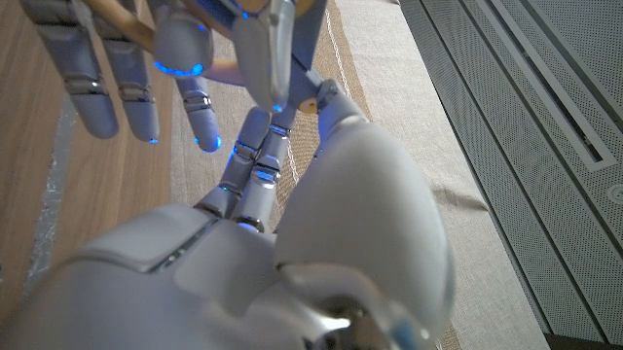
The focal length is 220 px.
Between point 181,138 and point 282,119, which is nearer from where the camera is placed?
point 282,119

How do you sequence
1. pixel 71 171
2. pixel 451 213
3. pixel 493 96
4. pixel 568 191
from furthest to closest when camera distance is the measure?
pixel 493 96 → pixel 568 191 → pixel 451 213 → pixel 71 171

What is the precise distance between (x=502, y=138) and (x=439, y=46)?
701 mm

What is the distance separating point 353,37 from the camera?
762 millimetres

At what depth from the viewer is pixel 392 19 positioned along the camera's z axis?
0.848 metres

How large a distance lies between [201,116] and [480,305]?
68.9cm

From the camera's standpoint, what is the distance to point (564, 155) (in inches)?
38.21

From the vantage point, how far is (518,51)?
3.539ft

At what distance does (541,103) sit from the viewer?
3.343 feet

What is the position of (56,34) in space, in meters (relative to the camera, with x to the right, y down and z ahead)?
(-0.118, -0.062, 0.099)

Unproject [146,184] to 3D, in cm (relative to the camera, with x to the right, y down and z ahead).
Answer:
(-29.3, 0.3, 37.6)

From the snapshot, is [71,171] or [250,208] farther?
[71,171]

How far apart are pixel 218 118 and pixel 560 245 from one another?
150.9 centimetres

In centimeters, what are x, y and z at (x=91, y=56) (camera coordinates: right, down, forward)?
(-11.4, -5.9, 11.0)

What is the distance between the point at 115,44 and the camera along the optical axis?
11.2 centimetres

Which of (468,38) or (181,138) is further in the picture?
(468,38)

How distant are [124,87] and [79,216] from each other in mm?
193

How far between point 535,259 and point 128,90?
1.596 metres

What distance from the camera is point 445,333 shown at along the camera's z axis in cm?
48.6

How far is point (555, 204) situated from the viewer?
1007 mm

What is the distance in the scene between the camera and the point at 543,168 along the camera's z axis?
1.033 metres

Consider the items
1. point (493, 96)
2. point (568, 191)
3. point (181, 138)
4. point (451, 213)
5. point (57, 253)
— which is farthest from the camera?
point (493, 96)

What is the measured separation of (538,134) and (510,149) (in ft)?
0.400
